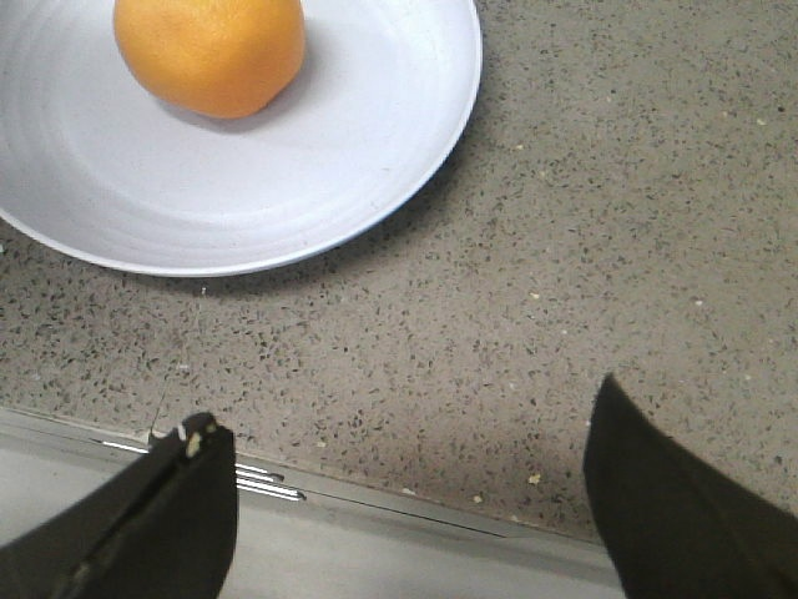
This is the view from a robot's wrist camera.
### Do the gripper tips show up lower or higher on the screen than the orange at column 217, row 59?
In the photo, the gripper tips appear lower than the orange at column 217, row 59.

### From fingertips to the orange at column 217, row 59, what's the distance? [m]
It's 0.180 m.

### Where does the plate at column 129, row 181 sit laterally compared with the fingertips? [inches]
I'd say 4.7 in to the left.

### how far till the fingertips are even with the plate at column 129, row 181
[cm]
The plate at column 129, row 181 is 16.4 cm ahead.

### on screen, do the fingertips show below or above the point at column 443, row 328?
In the photo, the fingertips are below the point at column 443, row 328.

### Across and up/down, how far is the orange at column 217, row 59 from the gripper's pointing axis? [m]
It's 0.071 m to the left and 0.069 m up.

